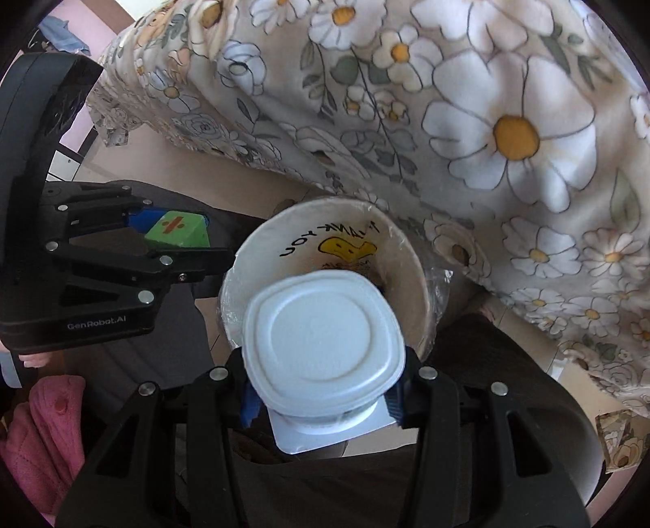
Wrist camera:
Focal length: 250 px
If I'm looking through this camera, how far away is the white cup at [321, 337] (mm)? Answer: 71
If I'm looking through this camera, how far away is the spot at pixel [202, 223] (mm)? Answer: 133
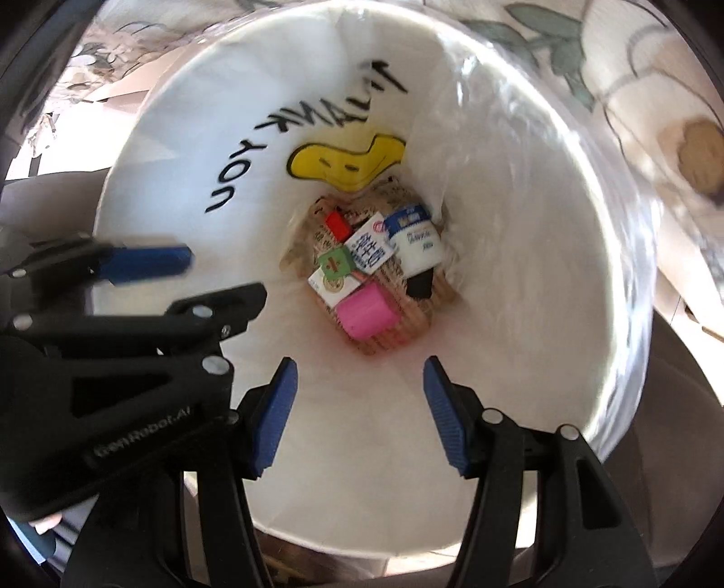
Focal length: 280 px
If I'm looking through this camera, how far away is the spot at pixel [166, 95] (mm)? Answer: 73
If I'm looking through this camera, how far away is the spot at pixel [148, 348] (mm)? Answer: 61
